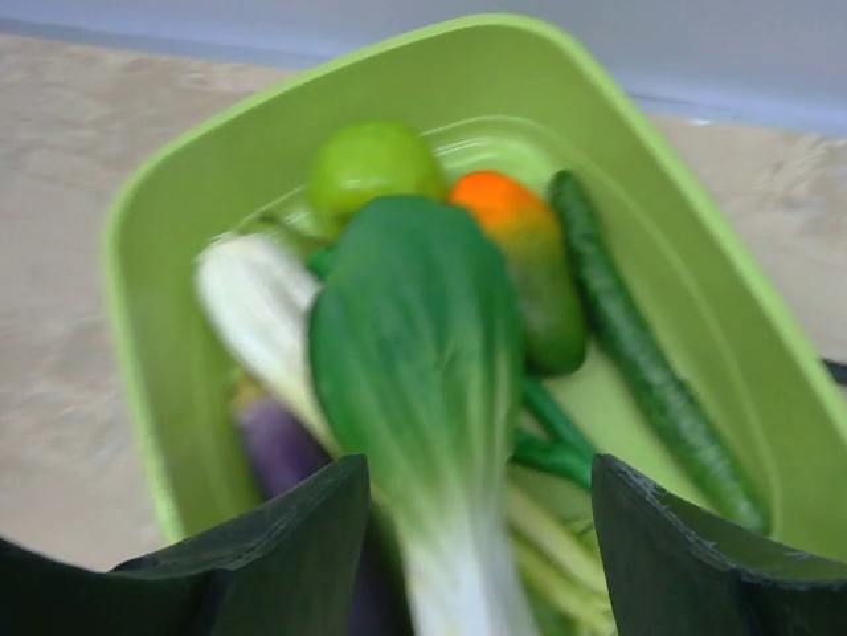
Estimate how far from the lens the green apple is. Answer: 11.7in
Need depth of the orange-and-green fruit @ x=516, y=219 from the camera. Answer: 11.9in
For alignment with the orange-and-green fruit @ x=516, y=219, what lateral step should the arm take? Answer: 0.8in to the right
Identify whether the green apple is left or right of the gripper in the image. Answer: Left
